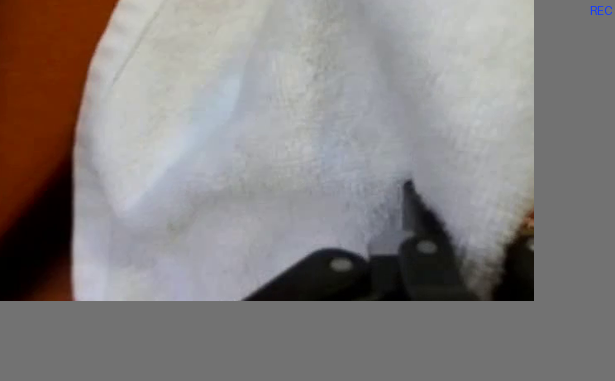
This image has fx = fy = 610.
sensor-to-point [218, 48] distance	215 mm.
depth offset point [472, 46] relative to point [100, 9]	-91 mm.
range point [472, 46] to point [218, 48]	104 mm.
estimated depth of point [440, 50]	136 mm.
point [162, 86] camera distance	217 mm.
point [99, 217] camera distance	221 mm.
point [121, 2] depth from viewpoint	220 mm.
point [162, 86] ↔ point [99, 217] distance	51 mm.
